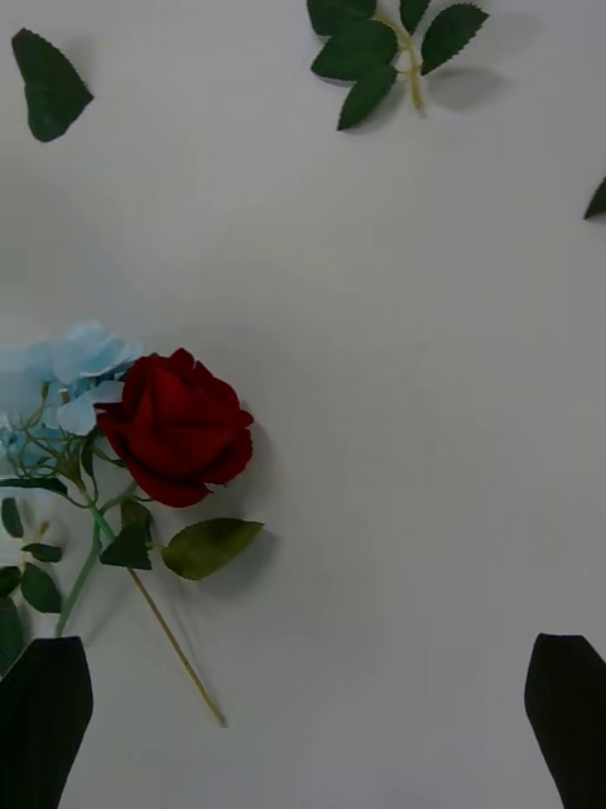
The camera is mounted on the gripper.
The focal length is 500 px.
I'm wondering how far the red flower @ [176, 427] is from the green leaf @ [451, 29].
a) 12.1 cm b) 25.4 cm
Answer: b
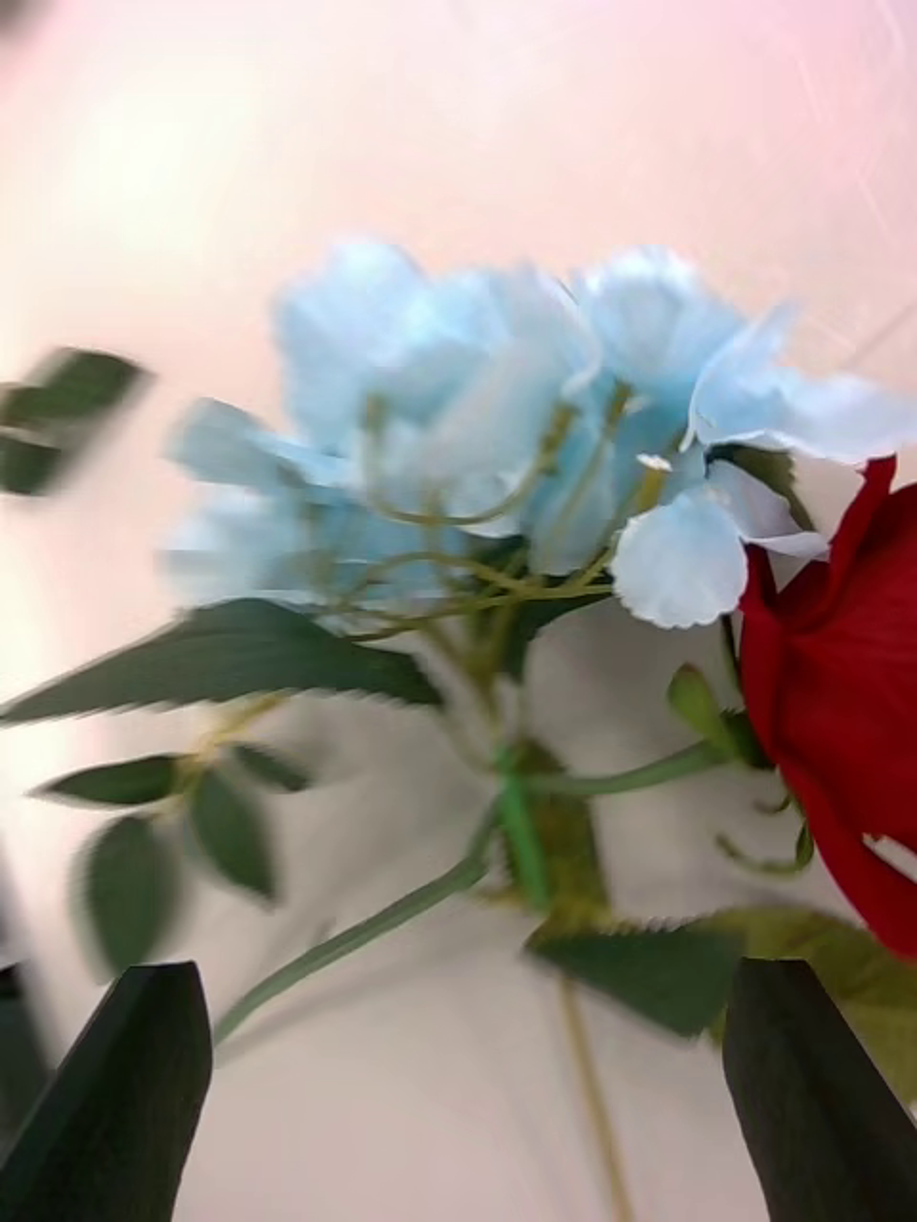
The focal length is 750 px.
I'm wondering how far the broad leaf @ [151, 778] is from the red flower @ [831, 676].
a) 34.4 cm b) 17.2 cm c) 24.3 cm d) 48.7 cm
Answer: c
